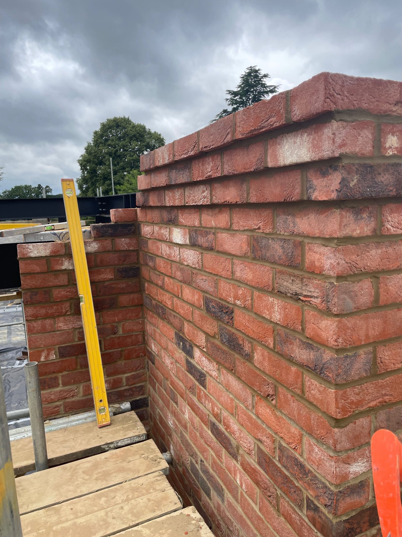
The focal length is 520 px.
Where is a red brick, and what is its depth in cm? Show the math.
Position in the image: (321, 143)
Edges: (268, 152), (374, 133)
Size in pixels = √((374 - 268)² + (152 - 133)²) = 108 px
True size ≈ 23.7 cm
Distance = focal length × true size / size in pixels = 520 × 23.7 / 108 = 114.1 cm
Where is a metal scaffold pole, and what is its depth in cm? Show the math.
Position in the image: (36, 415)
Edges: (30, 362), (42, 469)
Size in pixels = √((42 - 30)² + (469 - 362)²) = 108 px
True size ≈ 38.4 cm
Distance = focal length × true size / size in pixels = 520 × 38.4 / 108 = 184.9 cm
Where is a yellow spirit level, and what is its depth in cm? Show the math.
Position in the image: (85, 301)
Edges: (66, 179), (102, 426)
Size in pixels = √((102 - 66)² + (426 - 179)²) = 250 px
True size ≈ 102.5 cm
Distance = focal length × true size / size in pixels = 520 × 102.5 / 250 = 213.2 cm
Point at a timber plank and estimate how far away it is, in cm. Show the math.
Position in the image: (88, 475)
Edges: (17, 497), (160, 454)
Size in pixels = √((160 - 17)² + (497 - 454)²) = 149 px
True size ≈ 52.7 cm
Distance = focal length × true size / size in pixels = 520 × 52.7 / 149 = 183.9 cm
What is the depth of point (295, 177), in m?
1.227
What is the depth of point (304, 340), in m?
1.244
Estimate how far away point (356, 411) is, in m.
1.196
